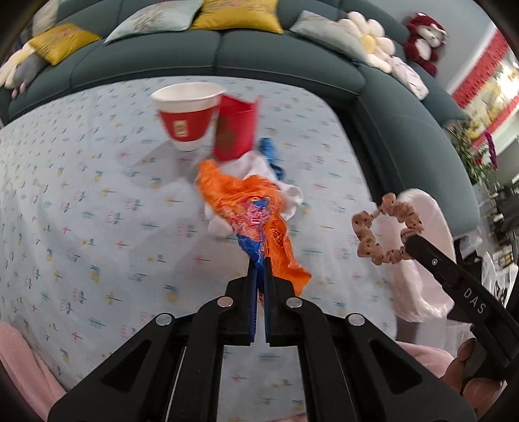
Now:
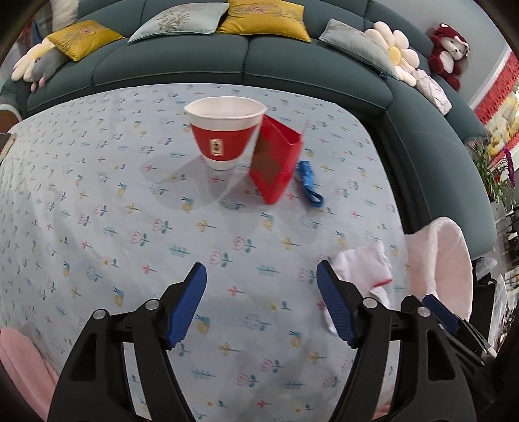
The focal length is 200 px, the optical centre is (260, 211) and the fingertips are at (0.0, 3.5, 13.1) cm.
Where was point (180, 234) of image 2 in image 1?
[150, 210]
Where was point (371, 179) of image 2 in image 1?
[336, 154]
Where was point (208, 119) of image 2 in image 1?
[172, 102]
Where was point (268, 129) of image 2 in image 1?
[226, 107]
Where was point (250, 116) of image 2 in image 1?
[210, 96]
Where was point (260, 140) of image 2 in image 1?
[221, 119]
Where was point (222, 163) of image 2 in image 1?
[187, 143]
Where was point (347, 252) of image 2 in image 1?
[311, 221]
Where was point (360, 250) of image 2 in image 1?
[325, 219]
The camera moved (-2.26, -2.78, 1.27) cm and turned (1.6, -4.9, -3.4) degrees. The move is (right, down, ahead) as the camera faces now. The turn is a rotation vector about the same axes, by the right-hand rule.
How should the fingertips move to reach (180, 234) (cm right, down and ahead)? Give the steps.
Same point in image 1: (150, 210)
Lens distortion: too large to triangulate
Depth ≈ 20.8 cm
Right of the camera ≈ -8.8 cm
Down from the camera ≈ 2.5 cm
Offset = (right, down, depth) - fingertips = (-8.8, 2.5, 20.8) - (0.0, 3.5, 13.1) = (-8.8, -1.0, 7.7) cm
Would the fingertips close on that exact spot? no
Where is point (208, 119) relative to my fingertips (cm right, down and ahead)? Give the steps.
Same point in image 1: (172, 102)
Lens distortion: too large to triangulate
Depth ≈ 17.8 cm
Right of the camera ≈ -5.1 cm
Down from the camera ≈ -9.1 cm
Offset = (right, down, depth) - fingertips = (-5.1, -9.1, 17.8) - (0.0, 3.5, 13.1) = (-5.1, -12.6, 4.7) cm
Would the fingertips close on that exact spot? no
